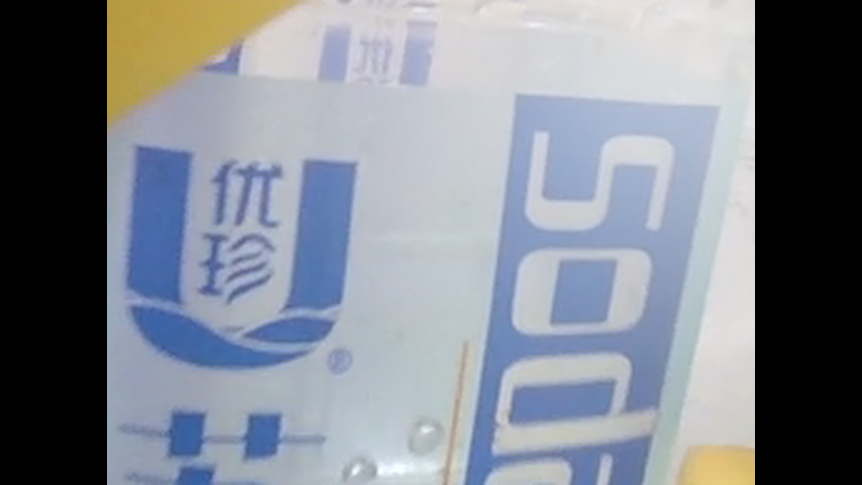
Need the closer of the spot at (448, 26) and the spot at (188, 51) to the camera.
The spot at (188, 51).
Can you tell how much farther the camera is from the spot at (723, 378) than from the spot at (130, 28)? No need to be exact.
Approx. 37cm.
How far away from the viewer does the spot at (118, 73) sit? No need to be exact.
Approx. 3cm.
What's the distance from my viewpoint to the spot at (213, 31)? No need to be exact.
Approx. 4cm.
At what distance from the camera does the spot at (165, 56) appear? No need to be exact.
Approx. 4cm.
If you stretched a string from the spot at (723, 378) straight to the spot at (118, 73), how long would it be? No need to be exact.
Approx. 39cm.
